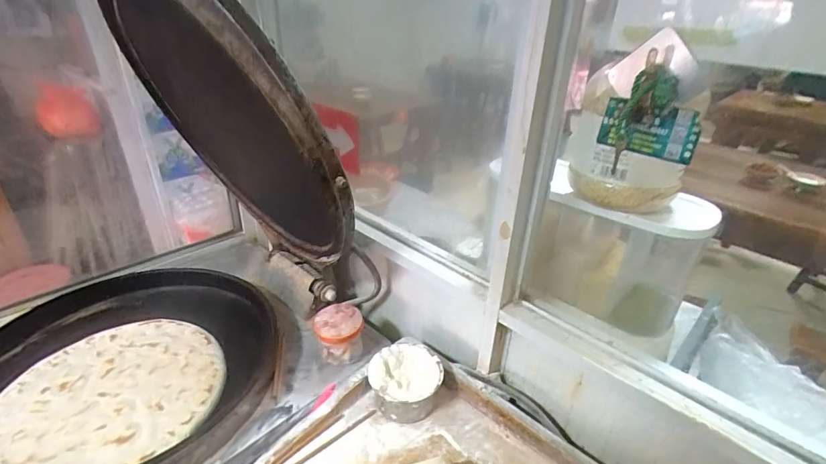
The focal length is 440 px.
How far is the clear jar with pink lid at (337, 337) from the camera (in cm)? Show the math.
Opposite edges: (337, 303), (337, 364)
Actual size: about 12.7 cm
Apparent size = 364 - 303 = 61 px
Depth = focal length * actual size / apparent size = 440 * 12.7 / 61 = 91.6 cm
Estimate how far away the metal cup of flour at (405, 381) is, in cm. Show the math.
Opposite edges: (405, 339), (405, 423)
Actual size: about 15.5 cm
Apparent size = 423 - 339 = 84 px
Depth = focal length * actual size / apparent size = 440 * 15.5 / 84 = 81.2 cm
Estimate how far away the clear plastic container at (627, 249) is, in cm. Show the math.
Opposite edges: (551, 181), (720, 227)
Actual size: about 30.7 cm
Apparent size = sqrt((720 - 551)^2 + (227 - 181)^2) = 175 px
Depth = focal length * actual size / apparent size = 440 * 30.7 / 175 = 77.2 cm
